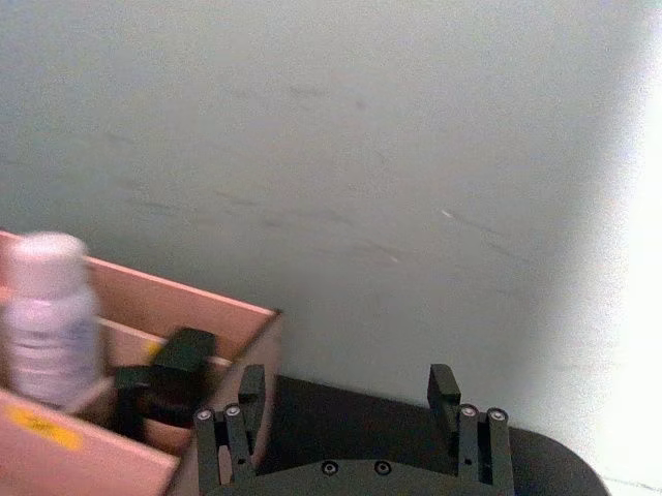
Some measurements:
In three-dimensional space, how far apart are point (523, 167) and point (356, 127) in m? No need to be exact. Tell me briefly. Looks like 0.14 m.
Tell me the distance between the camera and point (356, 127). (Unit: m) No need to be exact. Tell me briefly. Approximately 0.35 m.
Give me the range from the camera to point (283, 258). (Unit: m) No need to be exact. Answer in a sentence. The camera is 0.40 m from point (283, 258).
